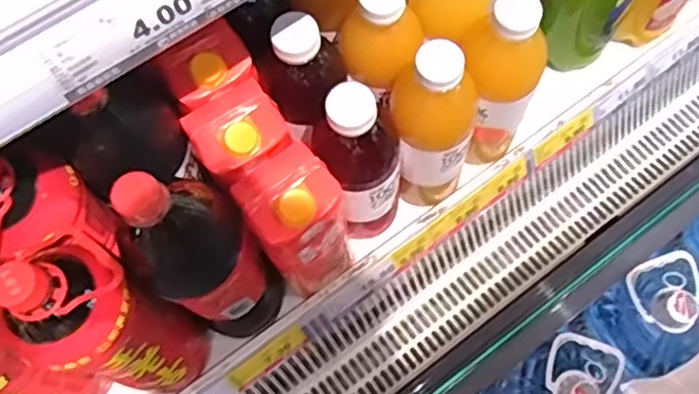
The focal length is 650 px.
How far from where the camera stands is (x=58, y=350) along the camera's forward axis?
0.449m

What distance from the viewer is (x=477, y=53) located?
58.1 centimetres

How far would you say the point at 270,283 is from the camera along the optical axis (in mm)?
655

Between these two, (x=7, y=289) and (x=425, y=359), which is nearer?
(x=7, y=289)

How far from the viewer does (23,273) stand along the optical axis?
41.3cm

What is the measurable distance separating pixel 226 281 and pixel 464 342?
508 millimetres

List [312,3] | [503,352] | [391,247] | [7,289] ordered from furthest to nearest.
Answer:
1. [503,352]
2. [391,247]
3. [312,3]
4. [7,289]

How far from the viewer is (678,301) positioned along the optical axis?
75.5cm

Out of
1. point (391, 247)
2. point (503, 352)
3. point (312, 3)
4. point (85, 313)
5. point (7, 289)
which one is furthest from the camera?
point (503, 352)

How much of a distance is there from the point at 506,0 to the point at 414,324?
52.7 cm

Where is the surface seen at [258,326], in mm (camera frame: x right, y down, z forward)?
(-93, 132, 666)

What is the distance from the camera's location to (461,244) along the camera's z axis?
3.079 feet

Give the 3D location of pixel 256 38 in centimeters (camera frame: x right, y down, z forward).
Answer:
(-8.6, -14.7, 60.7)

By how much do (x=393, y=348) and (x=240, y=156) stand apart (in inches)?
19.23

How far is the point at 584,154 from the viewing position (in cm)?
92.7

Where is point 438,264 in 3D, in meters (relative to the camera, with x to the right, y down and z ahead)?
(0.129, 0.098, 0.935)

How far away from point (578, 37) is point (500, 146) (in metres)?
0.167

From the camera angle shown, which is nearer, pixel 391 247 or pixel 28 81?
pixel 28 81

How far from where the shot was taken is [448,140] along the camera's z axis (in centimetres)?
59.5

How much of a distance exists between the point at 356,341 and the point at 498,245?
24.9 cm

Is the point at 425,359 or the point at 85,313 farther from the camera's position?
the point at 425,359

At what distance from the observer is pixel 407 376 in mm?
912

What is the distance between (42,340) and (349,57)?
1.128 feet
